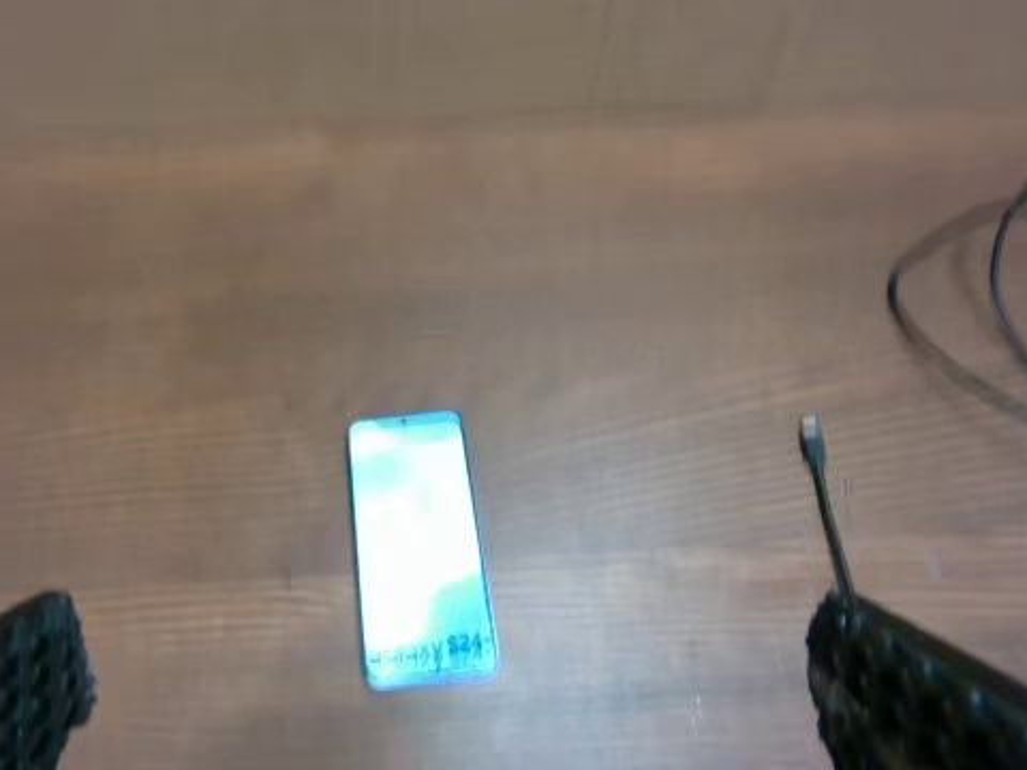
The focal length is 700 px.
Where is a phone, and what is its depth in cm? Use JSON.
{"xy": [431, 644], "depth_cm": 39.2}
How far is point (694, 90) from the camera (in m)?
0.585
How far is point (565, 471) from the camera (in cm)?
44.6
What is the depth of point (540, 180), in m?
0.561
